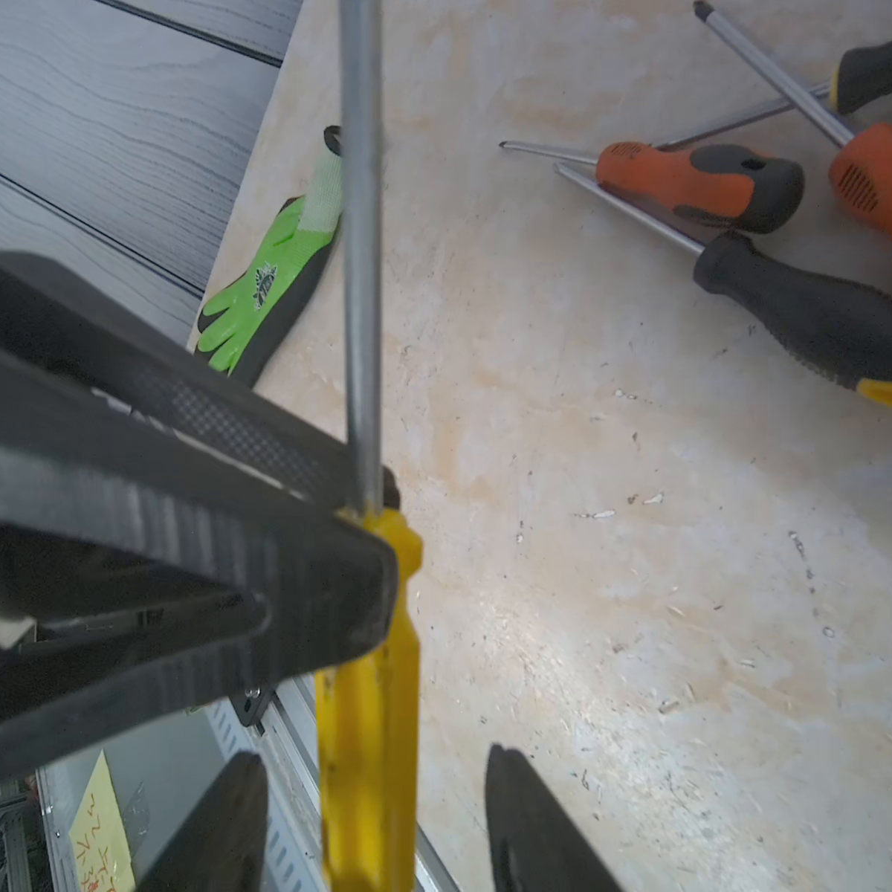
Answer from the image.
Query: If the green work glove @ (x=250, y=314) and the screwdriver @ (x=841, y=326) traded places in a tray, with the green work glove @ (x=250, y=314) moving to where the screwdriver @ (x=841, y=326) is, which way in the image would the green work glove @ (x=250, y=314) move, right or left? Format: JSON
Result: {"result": "right"}
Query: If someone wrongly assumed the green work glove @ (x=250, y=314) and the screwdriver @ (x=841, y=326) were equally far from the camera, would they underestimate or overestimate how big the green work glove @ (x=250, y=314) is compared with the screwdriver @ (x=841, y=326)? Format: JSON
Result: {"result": "underestimate"}
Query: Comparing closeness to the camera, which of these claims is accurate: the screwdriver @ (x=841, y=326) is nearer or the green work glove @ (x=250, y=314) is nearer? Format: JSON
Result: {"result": "the screwdriver is nearer"}
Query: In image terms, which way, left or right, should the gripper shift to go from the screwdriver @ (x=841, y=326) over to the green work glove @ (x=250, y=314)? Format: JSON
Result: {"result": "left"}
